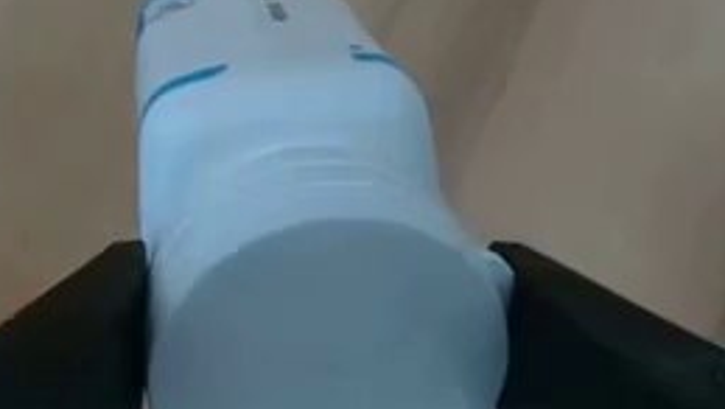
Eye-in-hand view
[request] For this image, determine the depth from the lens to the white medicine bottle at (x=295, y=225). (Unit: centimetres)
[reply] 9.2 cm
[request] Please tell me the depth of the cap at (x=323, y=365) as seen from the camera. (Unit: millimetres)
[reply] 98 mm
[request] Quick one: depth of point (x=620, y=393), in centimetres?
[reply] 7.9 cm
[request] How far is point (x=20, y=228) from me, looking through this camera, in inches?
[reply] 8.1 in
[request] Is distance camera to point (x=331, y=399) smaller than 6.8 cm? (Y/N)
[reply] N
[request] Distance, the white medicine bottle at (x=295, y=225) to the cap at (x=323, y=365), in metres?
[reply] 0.016 m
